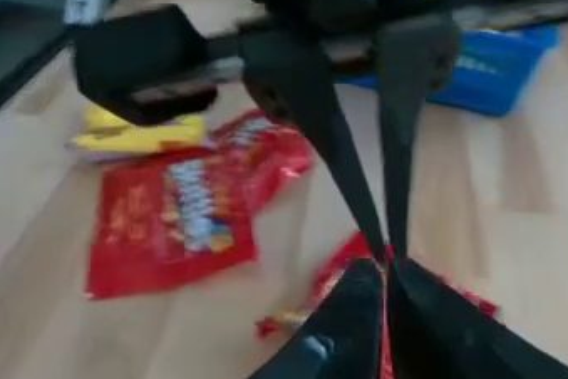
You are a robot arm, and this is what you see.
Q: check: width of the red packet @ x=175, y=217 < 100mm?
A) No
B) Yes
A: B) Yes
Q: Camera-to-red packet @ x=175, y=217 range?
A) 115mm
B) 244mm
A: B) 244mm
